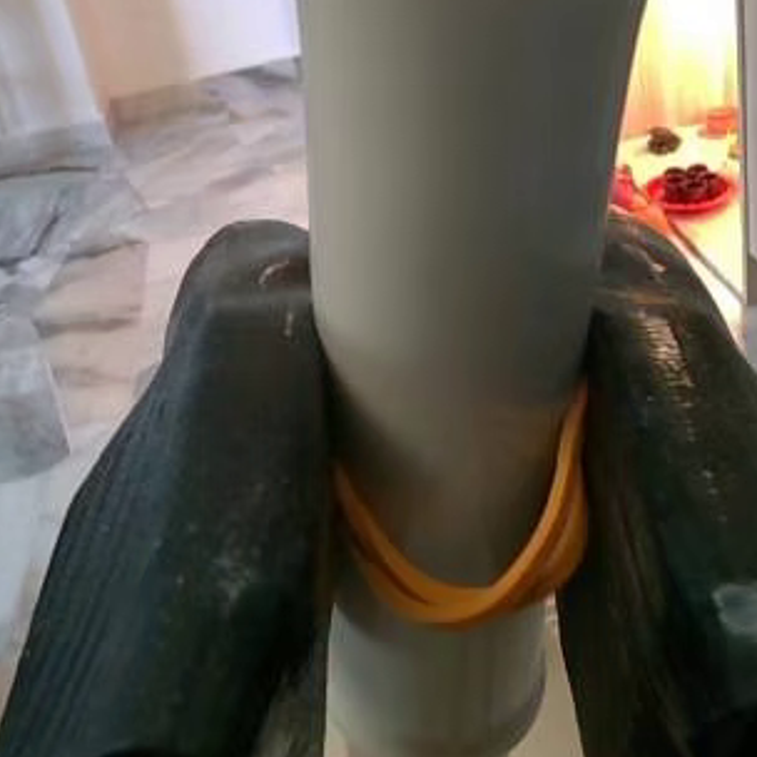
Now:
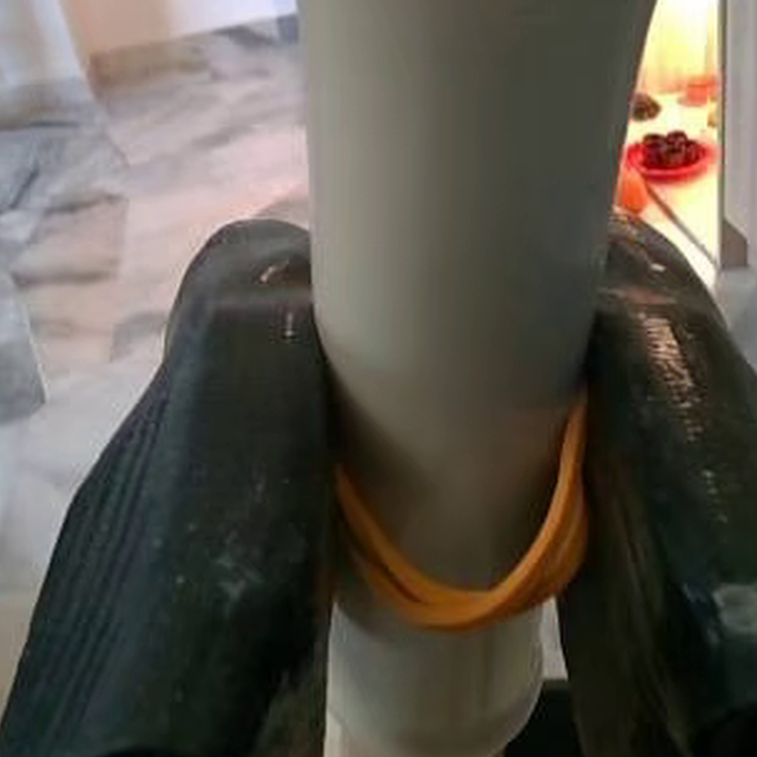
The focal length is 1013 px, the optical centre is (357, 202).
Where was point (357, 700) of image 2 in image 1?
on the gripper
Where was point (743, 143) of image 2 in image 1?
out of view
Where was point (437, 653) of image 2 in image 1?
on the gripper
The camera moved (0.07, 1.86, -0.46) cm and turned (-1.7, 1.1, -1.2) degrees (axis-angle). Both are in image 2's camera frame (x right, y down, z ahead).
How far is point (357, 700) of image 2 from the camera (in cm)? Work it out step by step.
In image 1: it moves with the camera, so can't triangulate
Depth by eye ≈ 9.2 cm
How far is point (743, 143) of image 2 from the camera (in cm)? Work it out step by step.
In image 1: out of view, so can't triangulate
Depth by eye ≈ 132.9 cm
